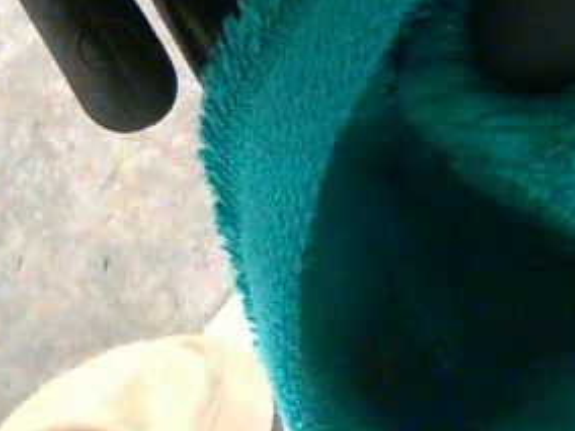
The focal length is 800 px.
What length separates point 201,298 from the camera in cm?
68.8

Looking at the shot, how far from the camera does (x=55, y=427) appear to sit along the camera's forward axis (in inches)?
16.18

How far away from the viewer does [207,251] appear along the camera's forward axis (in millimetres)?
686

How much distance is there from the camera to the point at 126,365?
1.480 feet

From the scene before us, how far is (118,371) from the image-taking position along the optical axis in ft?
1.463

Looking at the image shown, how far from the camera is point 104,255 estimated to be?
66.2cm

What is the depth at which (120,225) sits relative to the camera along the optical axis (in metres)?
0.663

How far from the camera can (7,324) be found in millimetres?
647

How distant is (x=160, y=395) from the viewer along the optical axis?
41.3cm
